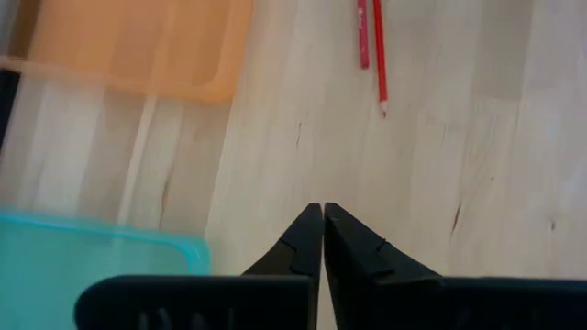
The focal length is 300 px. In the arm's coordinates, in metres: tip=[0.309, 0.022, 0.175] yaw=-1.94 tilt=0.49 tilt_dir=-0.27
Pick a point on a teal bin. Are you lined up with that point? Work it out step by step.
Teal bin: at (61, 253)
Going straight down, the gripper lands at: (317, 214)
Error right in the image: about -0.265 m
Error up in the image: about -0.039 m
Image right, in the arm's axes = (cos(yaw), sin(yaw)) = (cos(-1.94), sin(-1.94)) = (-0.361, -0.933)
Image up, in the arm's axes = (-sin(yaw), cos(yaw)) = (0.933, -0.361)
Move = error right * image right + error up * image up = -0.265 * (-0.361, -0.933) + (-0.039) * (0.933, -0.361) = (0.059, 0.261) m
Goal = tip + move = (0.309, 0.022) + (0.059, 0.261) = (0.368, 0.283) m
Distance to move = sqrt(0.059^2 + 0.261^2) = 0.268 m
Lined up (within 0.02 m)? 0.268 >= 0.02, so no
